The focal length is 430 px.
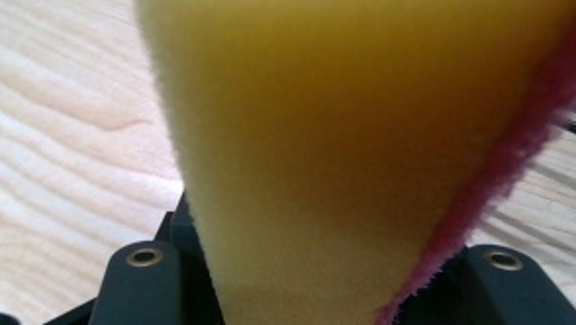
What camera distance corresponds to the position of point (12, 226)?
149mm

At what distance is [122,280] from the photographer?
64 mm

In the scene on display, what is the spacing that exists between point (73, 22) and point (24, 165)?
0.098 metres

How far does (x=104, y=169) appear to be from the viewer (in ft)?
0.540

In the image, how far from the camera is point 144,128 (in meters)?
0.177

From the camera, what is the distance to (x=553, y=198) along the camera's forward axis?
0.156 meters

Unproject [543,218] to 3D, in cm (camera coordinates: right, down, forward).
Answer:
(8.8, 1.9, 15.1)

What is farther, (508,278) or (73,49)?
(73,49)

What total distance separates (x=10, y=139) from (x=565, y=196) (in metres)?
0.218

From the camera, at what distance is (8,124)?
0.589ft

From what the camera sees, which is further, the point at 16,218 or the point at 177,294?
the point at 16,218

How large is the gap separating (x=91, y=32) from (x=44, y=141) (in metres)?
0.076

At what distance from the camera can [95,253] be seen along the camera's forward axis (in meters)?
0.142

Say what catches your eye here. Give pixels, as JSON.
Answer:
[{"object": "yellow sponge", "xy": [339, 138]}]

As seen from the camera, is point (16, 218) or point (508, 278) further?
point (16, 218)

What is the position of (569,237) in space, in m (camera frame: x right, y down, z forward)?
(0.094, 0.025, 0.146)

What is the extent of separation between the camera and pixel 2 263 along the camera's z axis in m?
0.140

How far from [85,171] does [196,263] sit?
0.365 feet
